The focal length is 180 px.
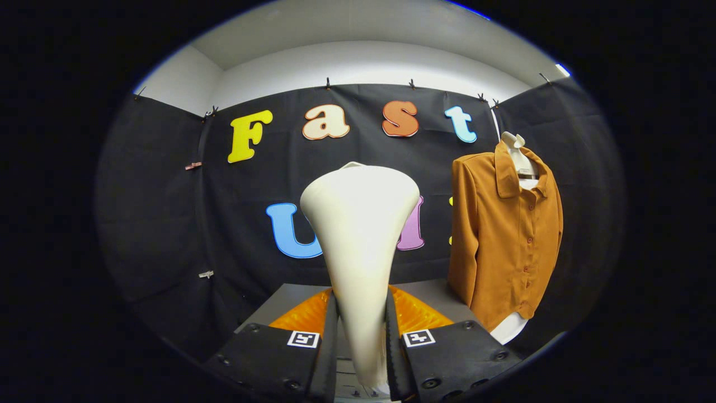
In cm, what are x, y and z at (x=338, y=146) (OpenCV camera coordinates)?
(-11.8, -36.3, 87.2)

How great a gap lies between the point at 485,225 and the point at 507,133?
1.013ft

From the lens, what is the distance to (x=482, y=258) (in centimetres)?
34.2

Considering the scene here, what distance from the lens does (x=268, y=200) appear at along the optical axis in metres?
0.84

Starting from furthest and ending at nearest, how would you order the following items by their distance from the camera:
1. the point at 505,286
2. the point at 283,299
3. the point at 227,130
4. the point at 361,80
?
the point at 361,80, the point at 227,130, the point at 283,299, the point at 505,286

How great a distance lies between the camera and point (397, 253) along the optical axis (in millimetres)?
920

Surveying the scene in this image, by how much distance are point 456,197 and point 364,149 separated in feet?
2.06

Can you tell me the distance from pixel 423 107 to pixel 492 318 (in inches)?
47.65

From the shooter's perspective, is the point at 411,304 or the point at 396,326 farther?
the point at 411,304

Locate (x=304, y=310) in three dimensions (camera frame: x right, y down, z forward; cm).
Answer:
(-3.7, 7.5, 9.7)

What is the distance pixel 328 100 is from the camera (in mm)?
846

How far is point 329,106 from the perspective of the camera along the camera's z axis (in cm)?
84.9

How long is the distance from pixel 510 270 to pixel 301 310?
0.51 m

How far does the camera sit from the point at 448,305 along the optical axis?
358mm

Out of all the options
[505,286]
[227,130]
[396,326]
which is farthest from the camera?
[227,130]

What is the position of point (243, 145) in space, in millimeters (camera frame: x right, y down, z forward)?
(-658, -402, 806)

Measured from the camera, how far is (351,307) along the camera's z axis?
0.11 m

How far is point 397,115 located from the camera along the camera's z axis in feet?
2.93

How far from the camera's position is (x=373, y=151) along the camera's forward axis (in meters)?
0.89

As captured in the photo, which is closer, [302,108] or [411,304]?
[411,304]

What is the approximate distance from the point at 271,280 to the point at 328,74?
4.814 ft

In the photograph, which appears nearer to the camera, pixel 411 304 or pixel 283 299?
pixel 411 304

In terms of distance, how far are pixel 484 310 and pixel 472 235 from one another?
26.1cm
